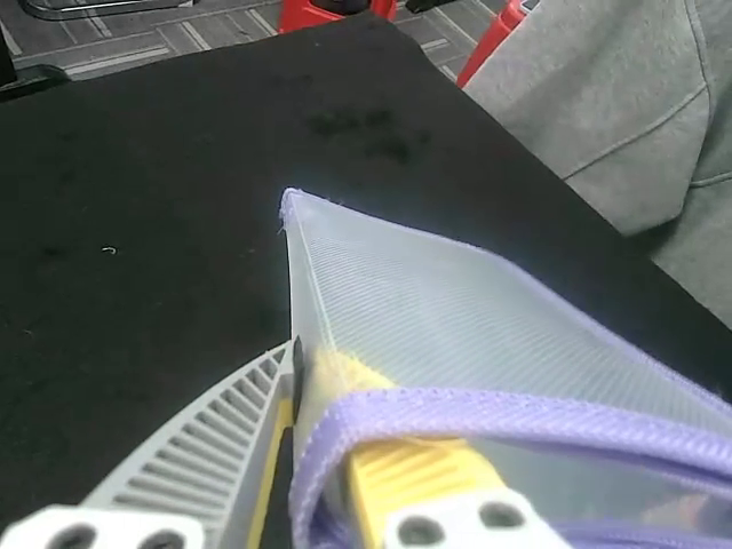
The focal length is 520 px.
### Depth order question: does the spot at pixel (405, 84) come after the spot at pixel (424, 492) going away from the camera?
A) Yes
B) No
A

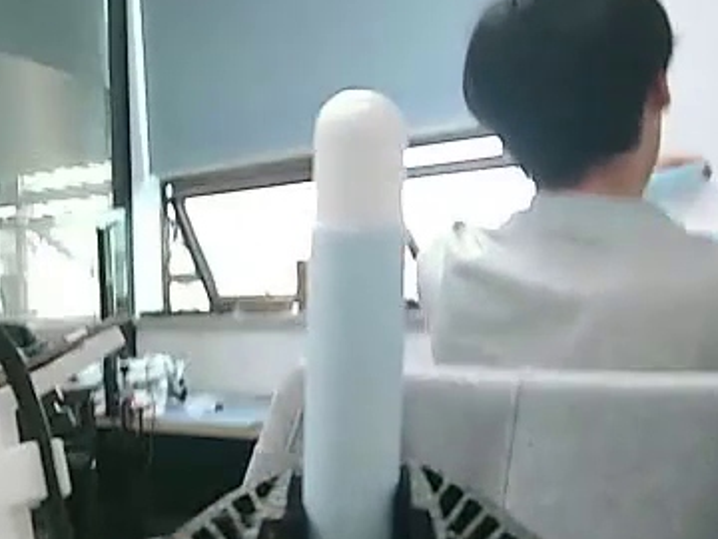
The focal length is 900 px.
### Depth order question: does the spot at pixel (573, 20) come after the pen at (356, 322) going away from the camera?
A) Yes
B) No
A

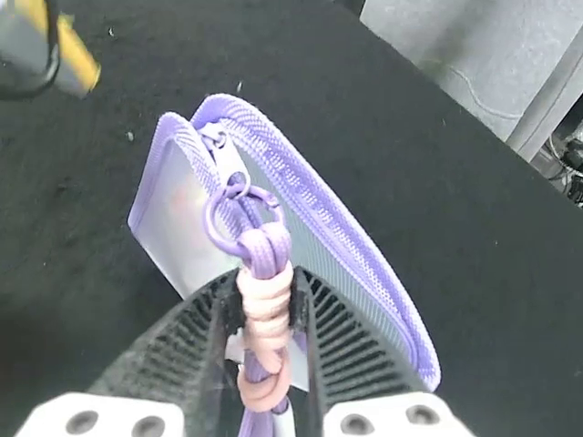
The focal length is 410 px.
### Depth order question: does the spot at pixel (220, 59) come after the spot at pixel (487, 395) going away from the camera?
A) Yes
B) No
A

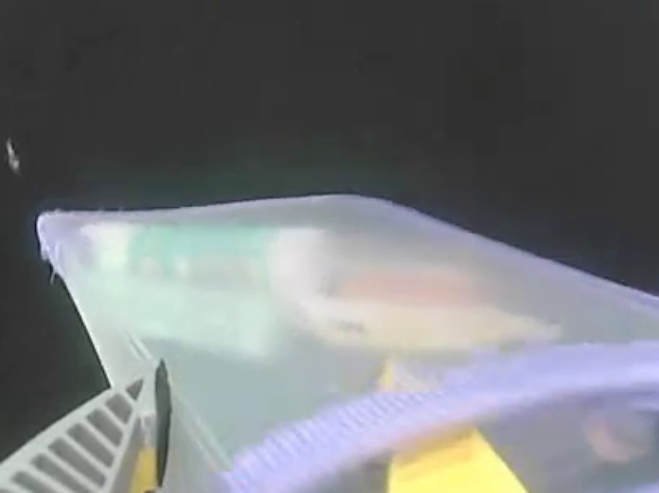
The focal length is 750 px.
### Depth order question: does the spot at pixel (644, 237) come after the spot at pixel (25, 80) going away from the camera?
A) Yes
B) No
A

